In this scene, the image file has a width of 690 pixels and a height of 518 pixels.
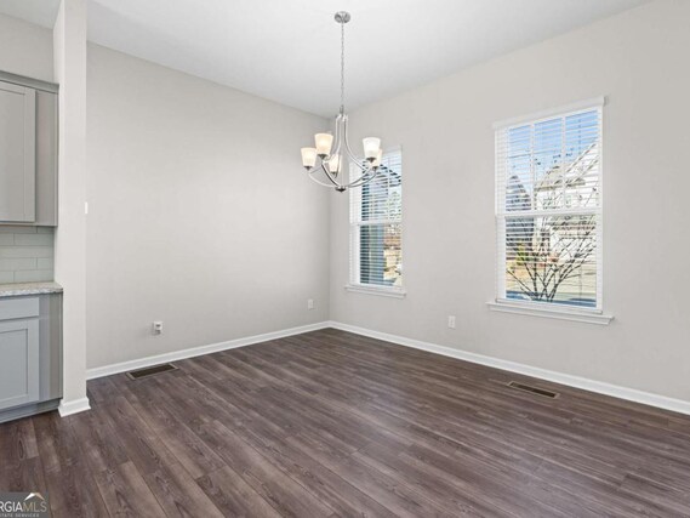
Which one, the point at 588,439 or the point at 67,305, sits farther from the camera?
the point at 67,305

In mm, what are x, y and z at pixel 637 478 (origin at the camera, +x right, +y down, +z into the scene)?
(1519, 1139, 1961)

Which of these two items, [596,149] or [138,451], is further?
[596,149]

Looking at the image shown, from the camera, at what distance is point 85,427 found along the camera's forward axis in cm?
261

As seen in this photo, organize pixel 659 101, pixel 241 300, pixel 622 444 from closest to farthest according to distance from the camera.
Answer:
1. pixel 622 444
2. pixel 659 101
3. pixel 241 300

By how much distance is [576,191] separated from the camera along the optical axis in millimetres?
3222

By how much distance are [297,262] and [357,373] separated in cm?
199

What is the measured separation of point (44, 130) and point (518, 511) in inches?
151

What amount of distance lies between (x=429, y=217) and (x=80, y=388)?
3472mm

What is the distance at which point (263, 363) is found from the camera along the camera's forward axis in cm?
394

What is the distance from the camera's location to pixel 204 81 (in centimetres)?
423

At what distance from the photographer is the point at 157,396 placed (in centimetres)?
313

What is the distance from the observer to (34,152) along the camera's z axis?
9.50 ft

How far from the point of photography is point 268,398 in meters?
3.07

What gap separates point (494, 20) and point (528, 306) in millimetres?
2429

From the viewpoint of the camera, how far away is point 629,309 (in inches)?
116

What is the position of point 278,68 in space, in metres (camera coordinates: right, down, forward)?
(-0.67, -1.94, 3.97)

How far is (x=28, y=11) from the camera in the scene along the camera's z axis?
3.03 meters

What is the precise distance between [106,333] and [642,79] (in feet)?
16.2

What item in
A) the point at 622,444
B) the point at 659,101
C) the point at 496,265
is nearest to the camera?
the point at 622,444

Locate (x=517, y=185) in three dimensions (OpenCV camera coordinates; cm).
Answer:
(163, -70, 360)

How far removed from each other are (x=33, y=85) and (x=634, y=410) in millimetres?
4946

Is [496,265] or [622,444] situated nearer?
[622,444]
